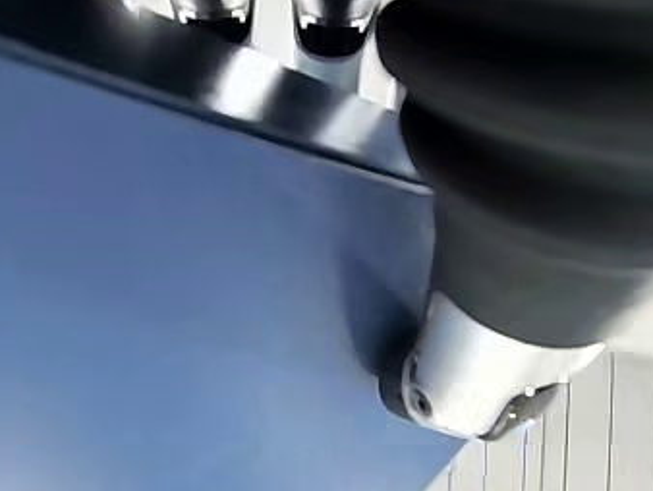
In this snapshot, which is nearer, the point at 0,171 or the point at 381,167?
the point at 0,171

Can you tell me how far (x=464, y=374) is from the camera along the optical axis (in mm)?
94

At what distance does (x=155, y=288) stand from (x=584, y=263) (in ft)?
0.180

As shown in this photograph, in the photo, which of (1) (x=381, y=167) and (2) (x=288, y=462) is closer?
(1) (x=381, y=167)

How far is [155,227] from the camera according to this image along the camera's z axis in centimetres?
7.9

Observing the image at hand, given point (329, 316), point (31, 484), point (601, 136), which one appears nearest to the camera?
point (601, 136)

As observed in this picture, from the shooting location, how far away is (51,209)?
70 mm

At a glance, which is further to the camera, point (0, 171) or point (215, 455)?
point (215, 455)

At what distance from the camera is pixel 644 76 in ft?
0.183

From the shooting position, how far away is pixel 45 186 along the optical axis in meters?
0.069

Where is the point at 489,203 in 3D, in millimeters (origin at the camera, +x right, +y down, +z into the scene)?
(18, -4, 71)

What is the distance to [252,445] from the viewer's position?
114 mm

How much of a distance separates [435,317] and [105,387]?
2.07 inches

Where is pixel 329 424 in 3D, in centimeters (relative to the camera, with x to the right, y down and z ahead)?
(0.1, 3.7, 12.3)

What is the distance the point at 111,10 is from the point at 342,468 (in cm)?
9.9

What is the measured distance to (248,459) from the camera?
0.376 feet

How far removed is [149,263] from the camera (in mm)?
82

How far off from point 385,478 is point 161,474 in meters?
0.060

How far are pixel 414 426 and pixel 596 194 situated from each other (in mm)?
86

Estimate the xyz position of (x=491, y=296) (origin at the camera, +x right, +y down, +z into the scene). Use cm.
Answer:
(2.2, 0.7, 8.2)

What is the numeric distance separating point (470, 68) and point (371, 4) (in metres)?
0.054

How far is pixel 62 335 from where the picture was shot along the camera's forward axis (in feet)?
0.261

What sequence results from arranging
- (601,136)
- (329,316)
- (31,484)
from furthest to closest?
(329,316) > (31,484) > (601,136)
